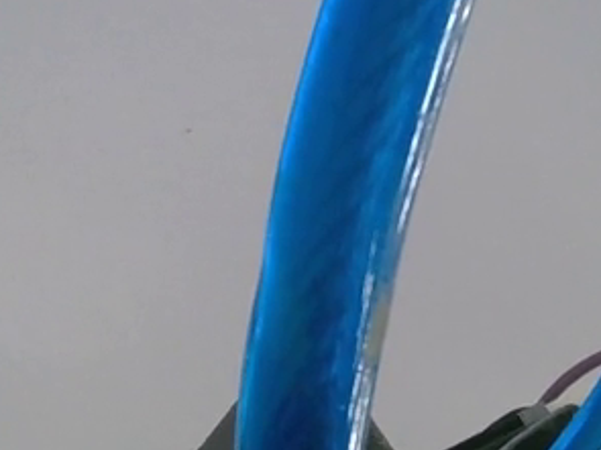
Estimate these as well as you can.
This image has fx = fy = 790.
Which one's further back, the point at 125,188 or the point at 312,363? Reply in plain English.
Probably the point at 125,188.
Of the point at 575,45 and the point at 318,391, which lies nearer to the camera? Reply in plain English.
It looks like the point at 318,391 is nearer.
Tell me the distance between the camera and the point at 239,225. Give it in inches. Reply in plain English.
29.4 in, roughly.
What's the 3D distance the point at 575,167 to the point at 125,188 in inches? Reply in plain English.
It's about 16.8 in.
